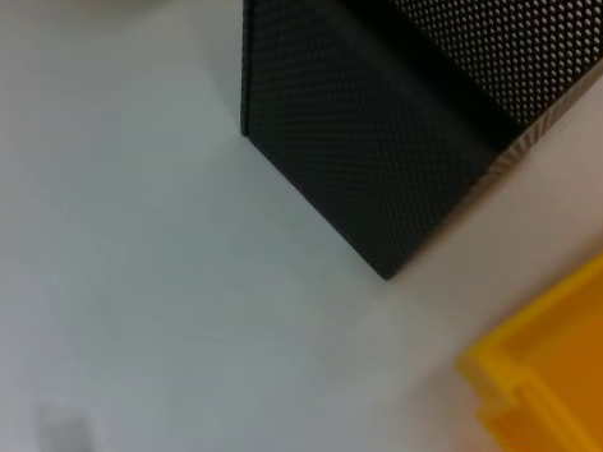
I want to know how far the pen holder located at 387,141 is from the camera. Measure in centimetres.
That's 18.1 cm.
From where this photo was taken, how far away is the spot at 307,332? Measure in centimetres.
The depth is 24.5 cm.
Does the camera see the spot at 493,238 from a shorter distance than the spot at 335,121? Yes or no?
no
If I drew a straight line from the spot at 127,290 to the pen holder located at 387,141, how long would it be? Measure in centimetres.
approx 10.6 cm
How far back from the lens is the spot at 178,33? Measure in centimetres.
27.7 cm.
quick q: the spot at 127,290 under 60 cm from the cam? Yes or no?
yes
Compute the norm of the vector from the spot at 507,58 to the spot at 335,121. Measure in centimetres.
About 7.6 cm apart.
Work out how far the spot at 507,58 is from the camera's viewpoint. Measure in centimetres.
Estimated at 24.3 cm.
